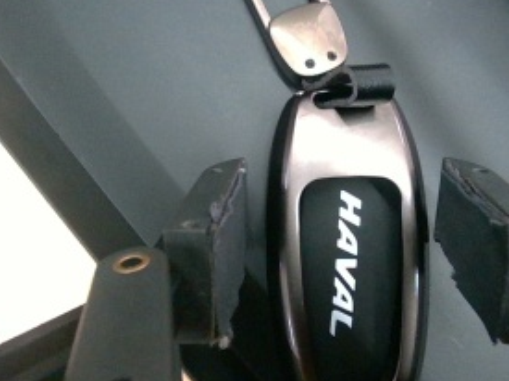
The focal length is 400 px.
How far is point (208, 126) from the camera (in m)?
0.116
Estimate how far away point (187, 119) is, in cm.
11.6
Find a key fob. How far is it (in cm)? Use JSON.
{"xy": [348, 235], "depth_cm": 8.6}
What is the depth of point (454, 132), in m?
0.120
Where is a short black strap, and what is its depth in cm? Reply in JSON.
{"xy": [356, 87], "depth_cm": 8.6}
